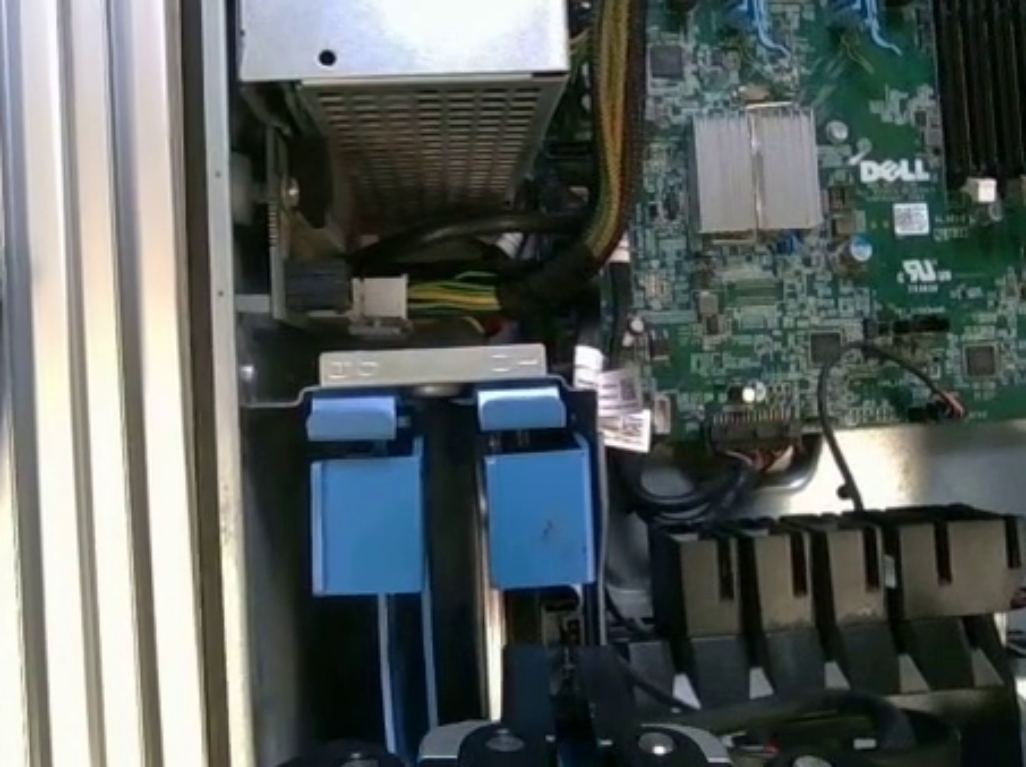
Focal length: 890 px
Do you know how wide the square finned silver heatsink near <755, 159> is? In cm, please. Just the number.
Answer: 4.3
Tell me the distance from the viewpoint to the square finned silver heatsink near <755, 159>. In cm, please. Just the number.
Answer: 31.0
